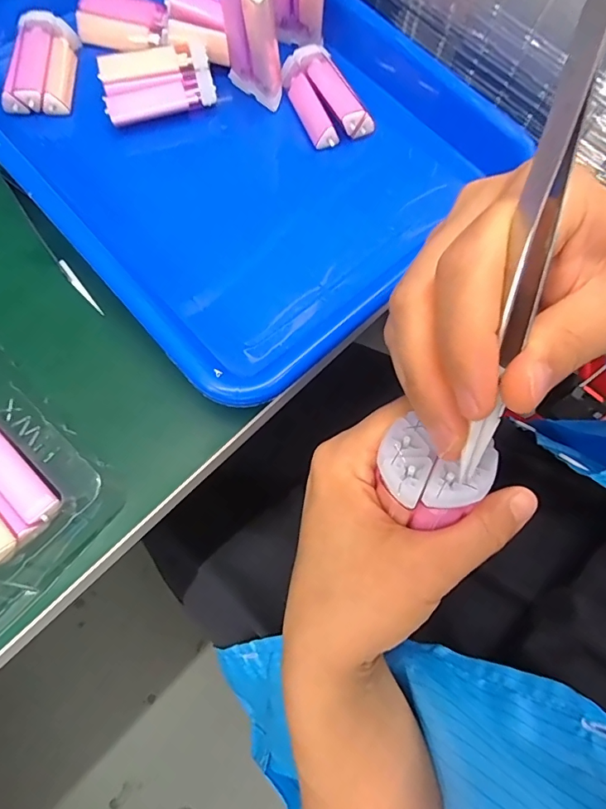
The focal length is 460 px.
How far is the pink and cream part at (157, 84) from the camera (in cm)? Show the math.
Endpoints: (102, 96), (211, 74)
True span ≈ 7.1 cm
Apparent span = √((211 - 102)² + (96 - 74)²) = 111 px
Distance = focal length × true span / apparent span = 460 × 7.1 / 111 = 29.4 cm
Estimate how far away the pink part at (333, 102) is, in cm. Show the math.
Endpoints: (304, 46), (353, 140)
True span ≈ 6.9 cm
Apparent span = √((353 - 304)² + (140 - 46)²) = 106 px
Distance = focal length × true span / apparent span = 460 × 6.9 / 106 = 29.9 cm
